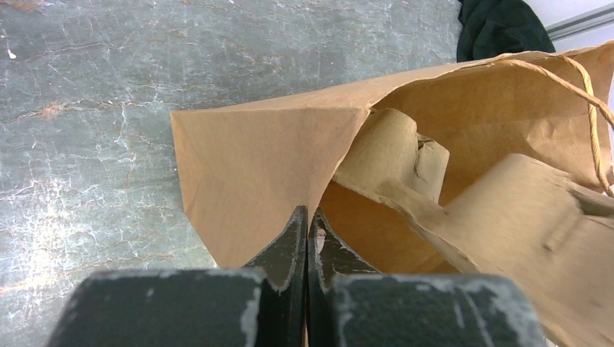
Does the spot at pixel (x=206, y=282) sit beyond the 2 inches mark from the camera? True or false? false
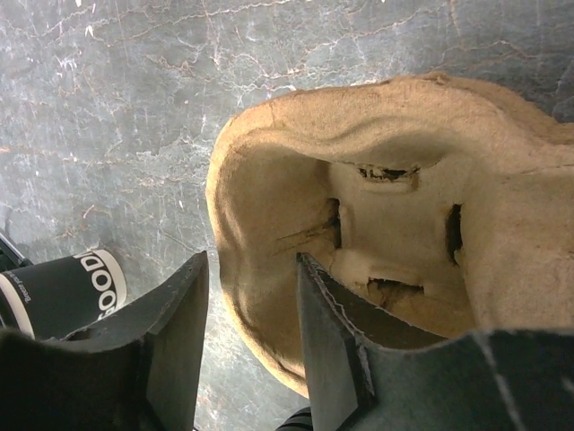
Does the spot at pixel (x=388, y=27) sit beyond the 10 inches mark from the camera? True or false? false
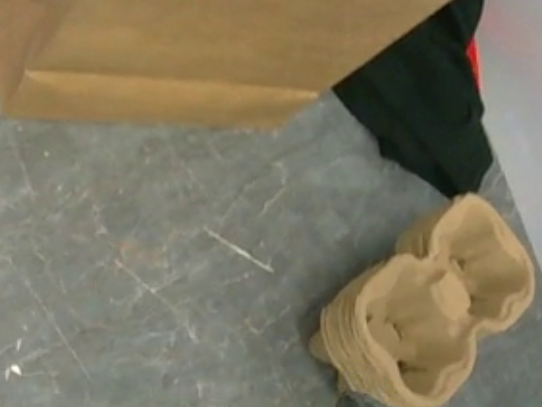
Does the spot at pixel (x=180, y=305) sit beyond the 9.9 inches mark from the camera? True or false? true
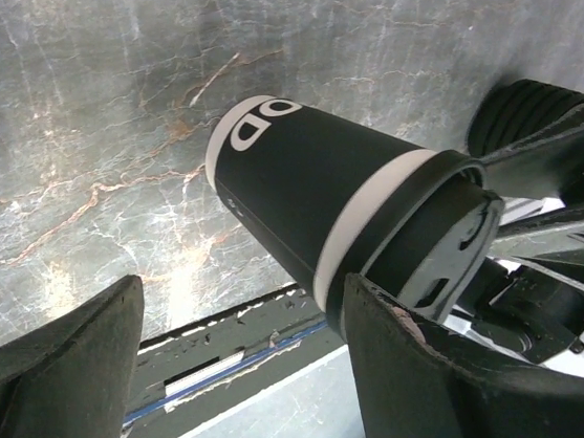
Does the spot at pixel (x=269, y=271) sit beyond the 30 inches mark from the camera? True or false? false
